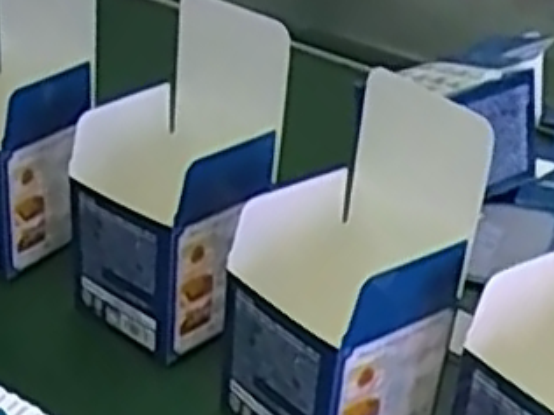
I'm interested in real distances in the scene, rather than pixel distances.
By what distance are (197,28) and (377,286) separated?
209mm

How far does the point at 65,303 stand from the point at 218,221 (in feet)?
0.401

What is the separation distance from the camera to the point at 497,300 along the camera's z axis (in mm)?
496

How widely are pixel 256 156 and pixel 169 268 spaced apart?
0.078 m

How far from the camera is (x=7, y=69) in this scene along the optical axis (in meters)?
0.705

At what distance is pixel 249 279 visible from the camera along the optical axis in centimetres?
55.2

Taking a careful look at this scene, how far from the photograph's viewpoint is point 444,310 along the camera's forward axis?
20.73 inches

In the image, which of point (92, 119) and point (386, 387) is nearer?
point (386, 387)

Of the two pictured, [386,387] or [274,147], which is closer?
[386,387]

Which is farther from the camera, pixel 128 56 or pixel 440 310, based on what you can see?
pixel 128 56

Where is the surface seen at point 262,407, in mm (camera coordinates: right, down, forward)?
(-8, 102, 549)

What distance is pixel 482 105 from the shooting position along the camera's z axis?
0.723 meters

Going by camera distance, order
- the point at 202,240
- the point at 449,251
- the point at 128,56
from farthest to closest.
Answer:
the point at 128,56
the point at 202,240
the point at 449,251

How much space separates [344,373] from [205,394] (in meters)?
0.127

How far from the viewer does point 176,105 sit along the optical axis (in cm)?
64.3

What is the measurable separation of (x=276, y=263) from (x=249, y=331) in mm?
47

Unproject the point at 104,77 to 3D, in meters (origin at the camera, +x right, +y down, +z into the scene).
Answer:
(-0.108, -0.081, 0.668)

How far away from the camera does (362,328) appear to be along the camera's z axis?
1.620 ft

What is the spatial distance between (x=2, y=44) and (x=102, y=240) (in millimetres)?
173

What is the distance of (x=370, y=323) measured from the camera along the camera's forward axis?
0.496 metres

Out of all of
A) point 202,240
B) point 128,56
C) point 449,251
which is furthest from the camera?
point 128,56

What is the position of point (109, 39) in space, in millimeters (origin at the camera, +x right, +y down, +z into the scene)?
(-103, -104, 657)

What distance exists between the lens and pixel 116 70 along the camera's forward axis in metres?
0.670
